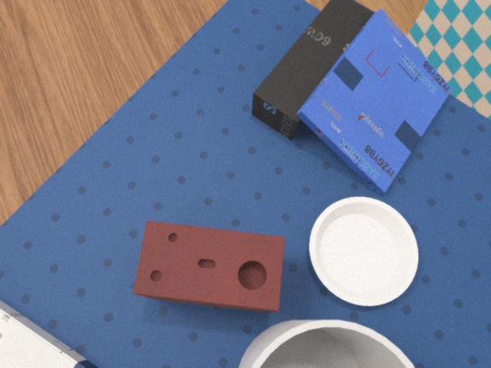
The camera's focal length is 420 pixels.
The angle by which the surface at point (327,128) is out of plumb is 66 deg.
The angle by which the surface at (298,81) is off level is 0 deg.
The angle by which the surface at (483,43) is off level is 90 deg.
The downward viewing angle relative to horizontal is 72 deg.
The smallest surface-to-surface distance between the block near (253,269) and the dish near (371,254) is 0.02 metres.
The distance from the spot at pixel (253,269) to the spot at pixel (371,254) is 0.10 metres.
